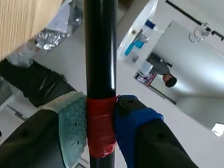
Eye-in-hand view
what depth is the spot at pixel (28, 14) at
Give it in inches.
The camera is 15.5 inches from the spot at pixel (28, 14).
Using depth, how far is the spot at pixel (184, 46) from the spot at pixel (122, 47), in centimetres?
Estimated: 64.5 centimetres.
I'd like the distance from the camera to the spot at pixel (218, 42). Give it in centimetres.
I'd say 233.2 centimetres.
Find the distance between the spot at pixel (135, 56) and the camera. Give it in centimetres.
Somewhere near 234.4 centimetres.
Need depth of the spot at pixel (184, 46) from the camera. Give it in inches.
93.9 inches or so.
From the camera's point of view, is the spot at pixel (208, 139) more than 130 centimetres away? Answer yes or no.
yes
